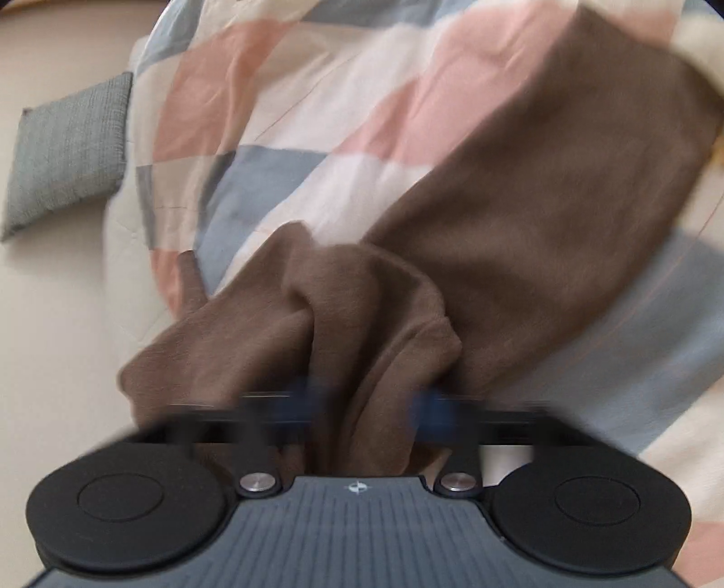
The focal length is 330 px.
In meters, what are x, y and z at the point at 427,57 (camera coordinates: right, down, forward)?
(0.040, -0.146, 0.157)

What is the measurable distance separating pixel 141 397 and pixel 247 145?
0.186 m

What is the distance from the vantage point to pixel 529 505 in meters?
0.049

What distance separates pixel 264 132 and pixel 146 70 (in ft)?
0.732

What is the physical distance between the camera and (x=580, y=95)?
10.4 cm

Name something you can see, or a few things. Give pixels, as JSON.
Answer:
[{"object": "grey woven cushion", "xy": [68, 153]}]

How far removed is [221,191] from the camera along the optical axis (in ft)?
0.793

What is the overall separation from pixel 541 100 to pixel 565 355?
11.2 centimetres

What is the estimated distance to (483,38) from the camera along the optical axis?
13.2 cm

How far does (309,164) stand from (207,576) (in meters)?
0.201

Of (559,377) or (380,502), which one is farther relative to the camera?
(559,377)

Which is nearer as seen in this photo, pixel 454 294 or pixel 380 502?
pixel 380 502

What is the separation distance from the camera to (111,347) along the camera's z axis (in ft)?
1.899

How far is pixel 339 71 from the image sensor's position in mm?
191

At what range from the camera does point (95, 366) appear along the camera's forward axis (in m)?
0.615

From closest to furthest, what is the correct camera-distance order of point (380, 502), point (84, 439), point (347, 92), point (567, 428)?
1. point (380, 502)
2. point (567, 428)
3. point (347, 92)
4. point (84, 439)

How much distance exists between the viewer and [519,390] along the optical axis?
138 mm

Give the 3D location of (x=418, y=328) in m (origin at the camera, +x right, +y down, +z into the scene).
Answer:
(0.022, 0.007, 0.124)
